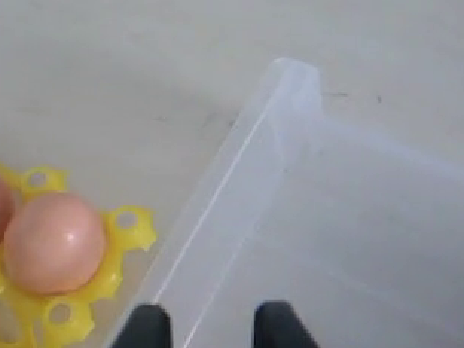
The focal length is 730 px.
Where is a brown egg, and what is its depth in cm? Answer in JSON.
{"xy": [55, 241], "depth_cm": 30.9}
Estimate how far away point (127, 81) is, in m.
0.42
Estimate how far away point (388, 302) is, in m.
0.32
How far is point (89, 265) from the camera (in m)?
0.32
